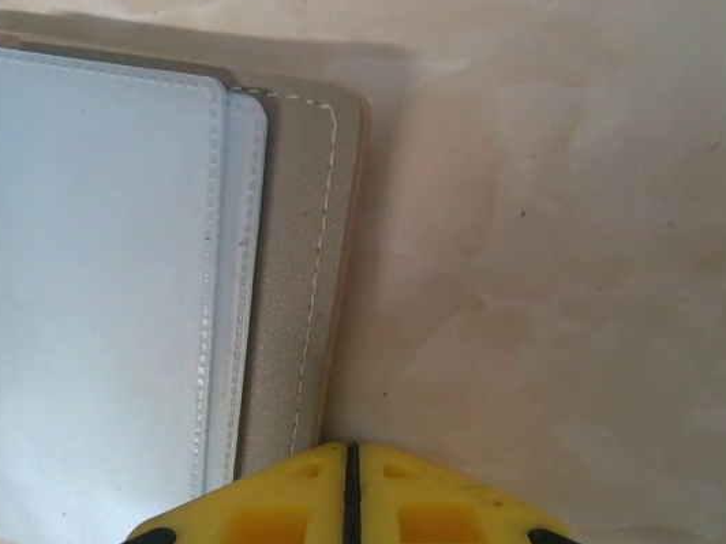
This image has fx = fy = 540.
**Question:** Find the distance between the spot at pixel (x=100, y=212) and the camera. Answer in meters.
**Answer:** 0.085

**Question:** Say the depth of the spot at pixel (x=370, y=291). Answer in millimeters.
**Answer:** 85

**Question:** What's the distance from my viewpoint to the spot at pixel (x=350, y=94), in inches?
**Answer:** 3.0

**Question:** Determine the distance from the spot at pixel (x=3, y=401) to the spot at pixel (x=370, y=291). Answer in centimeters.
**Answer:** 7.2

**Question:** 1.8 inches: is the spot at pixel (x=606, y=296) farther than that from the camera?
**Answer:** yes

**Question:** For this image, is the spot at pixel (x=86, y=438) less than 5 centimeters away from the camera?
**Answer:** no

